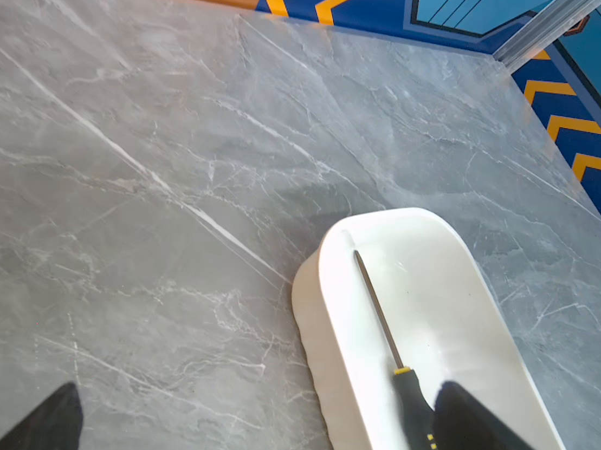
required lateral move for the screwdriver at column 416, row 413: Right
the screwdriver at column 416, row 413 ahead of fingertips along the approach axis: 12.1 centimeters
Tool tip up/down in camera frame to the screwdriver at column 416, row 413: Down
